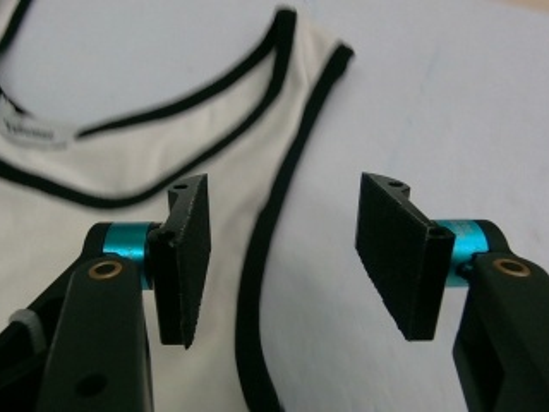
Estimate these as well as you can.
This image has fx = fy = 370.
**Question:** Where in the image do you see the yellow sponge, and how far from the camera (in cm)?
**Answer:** not visible

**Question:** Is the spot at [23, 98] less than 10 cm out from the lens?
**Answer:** no

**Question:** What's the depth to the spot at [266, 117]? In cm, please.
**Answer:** 18.3

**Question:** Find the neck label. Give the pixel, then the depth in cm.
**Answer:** [31, 131], 18.2 cm

